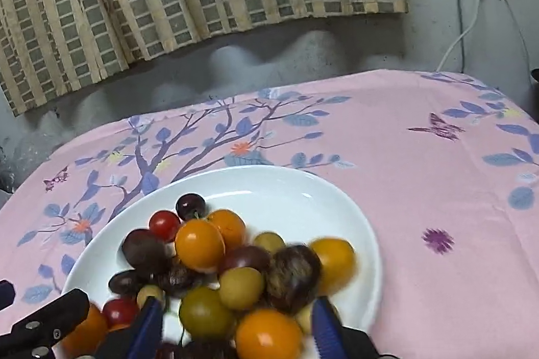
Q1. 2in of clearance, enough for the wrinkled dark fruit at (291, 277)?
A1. yes

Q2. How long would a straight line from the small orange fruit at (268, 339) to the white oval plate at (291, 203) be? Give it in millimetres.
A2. 144mm

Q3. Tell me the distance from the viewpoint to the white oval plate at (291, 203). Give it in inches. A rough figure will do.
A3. 11in

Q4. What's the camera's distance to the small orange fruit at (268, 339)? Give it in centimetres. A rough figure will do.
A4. 16cm

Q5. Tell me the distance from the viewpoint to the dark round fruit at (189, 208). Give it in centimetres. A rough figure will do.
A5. 30cm

